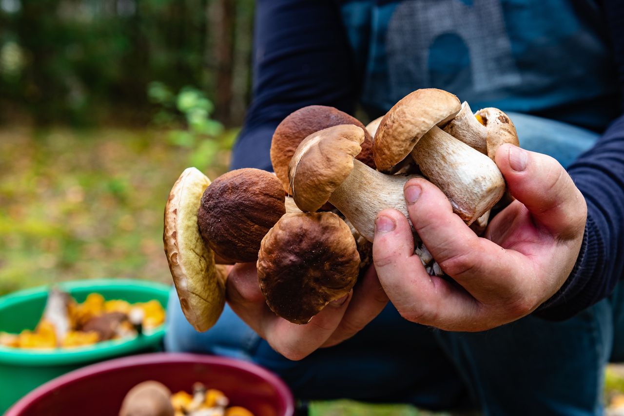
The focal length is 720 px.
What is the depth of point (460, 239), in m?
0.295
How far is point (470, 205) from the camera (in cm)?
31.0
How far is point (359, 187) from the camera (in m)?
0.319
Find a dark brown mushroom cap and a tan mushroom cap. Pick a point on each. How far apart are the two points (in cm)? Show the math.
Dark brown mushroom cap: at (307, 264), depth ≈ 30.2 cm
Tan mushroom cap: at (193, 254), depth ≈ 33.5 cm
Gap in the image plane ≈ 5.3 cm
Depth gap = 33.5 - 30.2 = 3.3 cm
Total distance = sqrt(gap in the image plane^2 + depth gap^2) = sqrt(5.3^2 + 3.3^2) = 6.2 cm
